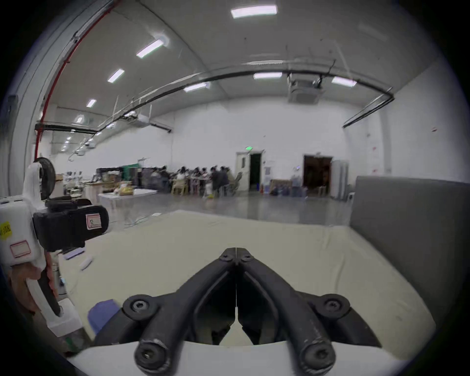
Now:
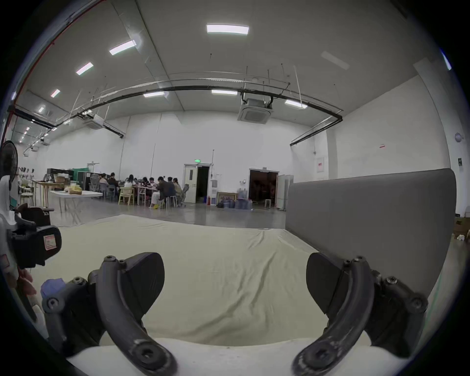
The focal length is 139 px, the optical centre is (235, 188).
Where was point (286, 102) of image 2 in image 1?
[333, 81]
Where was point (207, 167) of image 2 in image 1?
[259, 154]
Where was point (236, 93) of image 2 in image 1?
[281, 75]
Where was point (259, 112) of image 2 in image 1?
[309, 93]
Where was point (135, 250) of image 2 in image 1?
[197, 255]
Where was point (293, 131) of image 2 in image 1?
[345, 111]
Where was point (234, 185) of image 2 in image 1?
[288, 172]
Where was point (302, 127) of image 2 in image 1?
[354, 107]
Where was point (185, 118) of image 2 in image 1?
[232, 106]
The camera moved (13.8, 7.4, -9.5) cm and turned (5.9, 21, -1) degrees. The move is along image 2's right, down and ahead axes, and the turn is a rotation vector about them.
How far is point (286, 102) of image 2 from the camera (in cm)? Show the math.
Same point in image 1: (333, 81)
Lens distortion: too large to triangulate
Depth ≈ 560.6 cm
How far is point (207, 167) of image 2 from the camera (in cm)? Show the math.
Same point in image 1: (259, 154)
Lens distortion: small
Without the rotation = (259, 154) rotated by (-5.9, -21, 1) degrees = (208, 169)
Disparity in y = 169 - 167 = 2 px, too small to triangulate
Depth ≈ 739.3 cm
